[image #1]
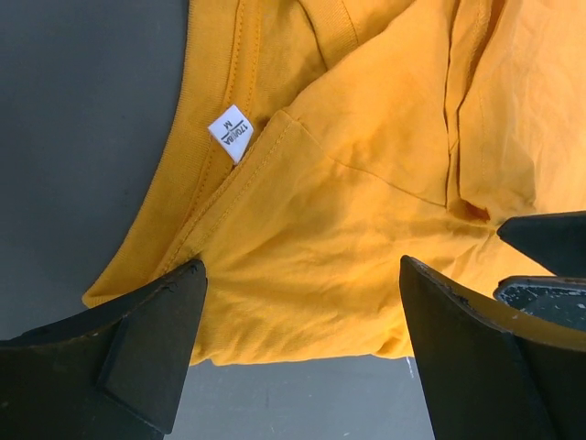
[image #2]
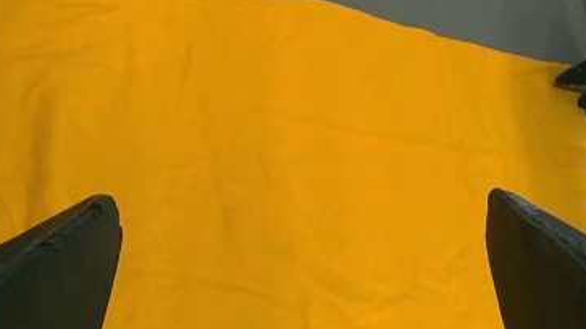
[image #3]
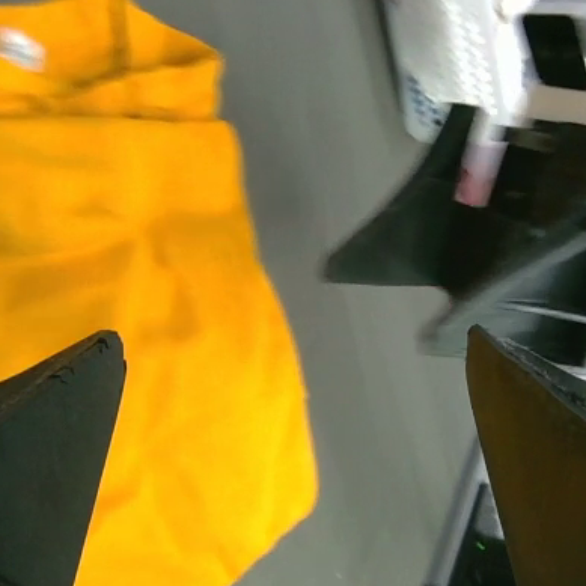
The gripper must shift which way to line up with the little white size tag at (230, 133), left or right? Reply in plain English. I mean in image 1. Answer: To center on the little white size tag at (230, 133), the arm must translate left.
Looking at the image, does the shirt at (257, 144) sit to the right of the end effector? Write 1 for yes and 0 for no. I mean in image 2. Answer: 0
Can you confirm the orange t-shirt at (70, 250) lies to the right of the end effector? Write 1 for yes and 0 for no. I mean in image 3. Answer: 0
